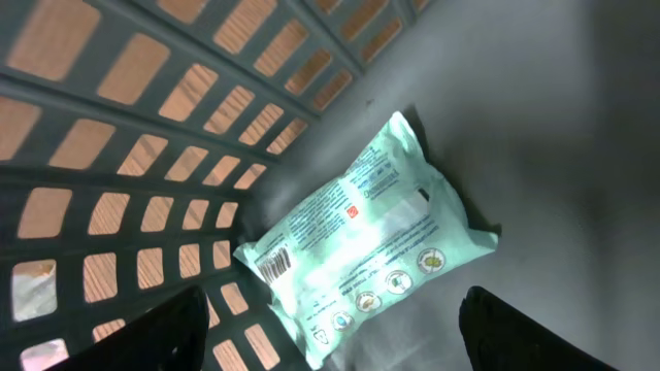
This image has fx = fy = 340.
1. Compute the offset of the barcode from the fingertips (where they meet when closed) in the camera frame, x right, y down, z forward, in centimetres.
(-3.1, 1.2, 9.4)
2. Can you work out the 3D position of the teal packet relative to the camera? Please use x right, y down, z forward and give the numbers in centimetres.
(2.0, 2.4, 16.3)
